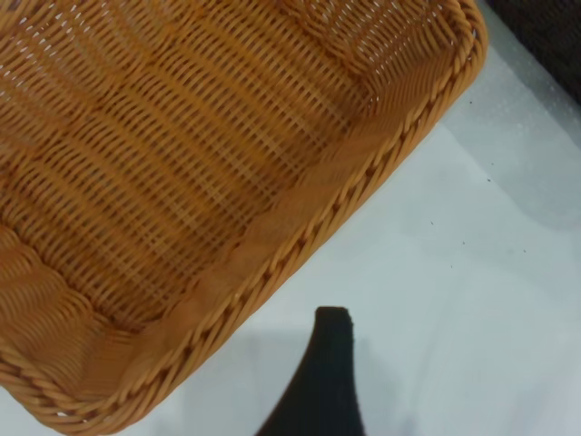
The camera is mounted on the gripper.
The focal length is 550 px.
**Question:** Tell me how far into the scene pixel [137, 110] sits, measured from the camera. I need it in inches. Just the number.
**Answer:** 13.9

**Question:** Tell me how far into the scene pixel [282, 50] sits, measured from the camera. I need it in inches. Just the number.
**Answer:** 14.6

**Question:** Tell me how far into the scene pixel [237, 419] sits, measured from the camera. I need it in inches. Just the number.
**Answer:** 14.2

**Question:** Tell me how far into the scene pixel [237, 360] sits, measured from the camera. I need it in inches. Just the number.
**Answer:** 14.5

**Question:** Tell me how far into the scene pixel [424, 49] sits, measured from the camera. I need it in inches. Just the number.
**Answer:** 12.6

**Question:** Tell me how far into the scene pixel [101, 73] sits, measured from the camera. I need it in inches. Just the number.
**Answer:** 13.5

